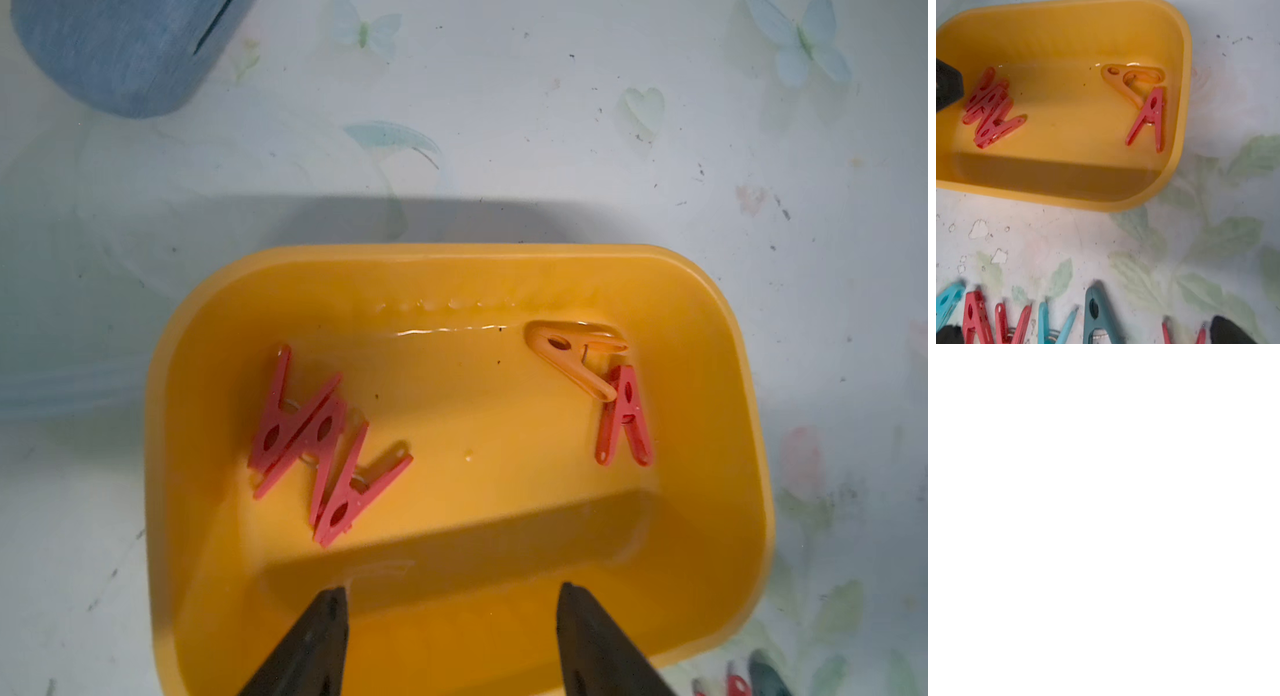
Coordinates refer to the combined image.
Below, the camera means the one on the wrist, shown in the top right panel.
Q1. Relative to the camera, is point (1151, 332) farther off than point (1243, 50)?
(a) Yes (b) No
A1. (b) No

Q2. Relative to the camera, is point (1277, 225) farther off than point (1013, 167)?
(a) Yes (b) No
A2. (b) No

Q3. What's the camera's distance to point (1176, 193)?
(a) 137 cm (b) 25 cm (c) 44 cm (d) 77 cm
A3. (b) 25 cm

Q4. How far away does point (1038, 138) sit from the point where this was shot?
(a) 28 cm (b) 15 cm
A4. (a) 28 cm

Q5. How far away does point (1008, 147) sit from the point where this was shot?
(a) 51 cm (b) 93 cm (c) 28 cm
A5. (c) 28 cm

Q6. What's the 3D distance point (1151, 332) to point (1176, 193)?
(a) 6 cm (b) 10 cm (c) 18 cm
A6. (b) 10 cm

